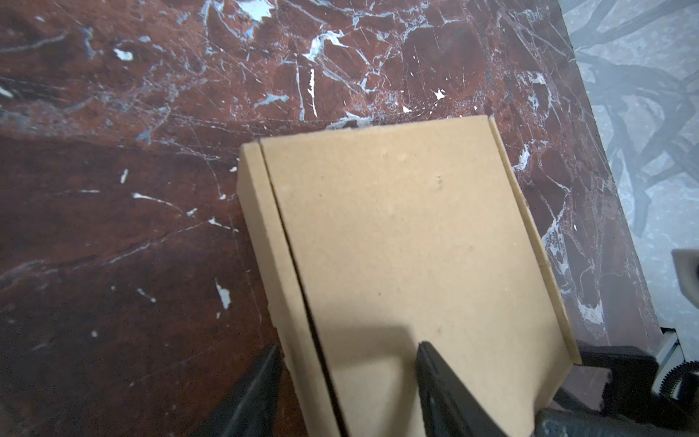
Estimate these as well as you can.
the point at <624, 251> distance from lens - 371mm.
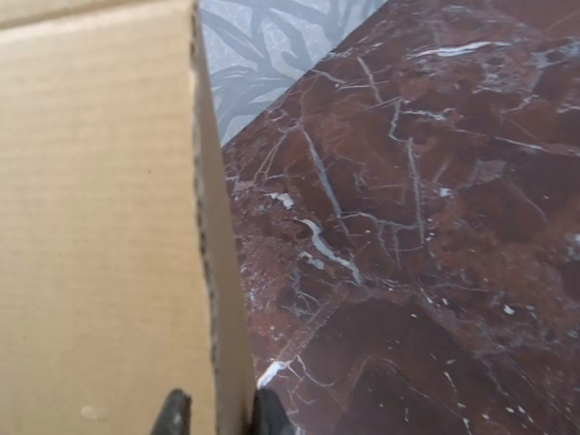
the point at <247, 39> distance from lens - 731mm.
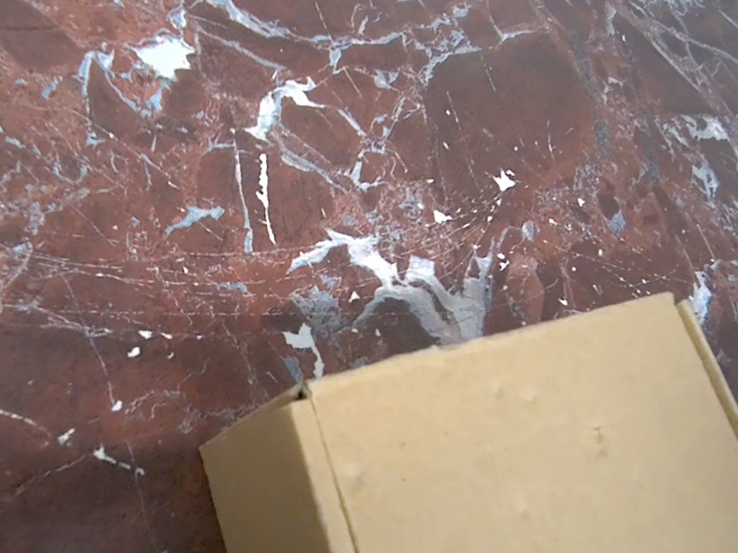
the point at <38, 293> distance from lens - 128mm.
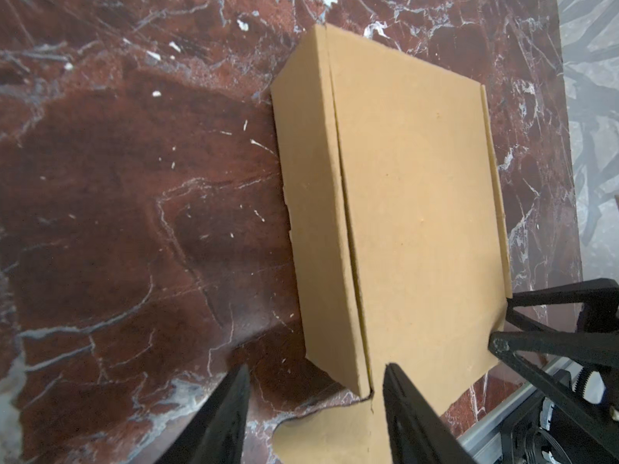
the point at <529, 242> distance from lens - 347mm.
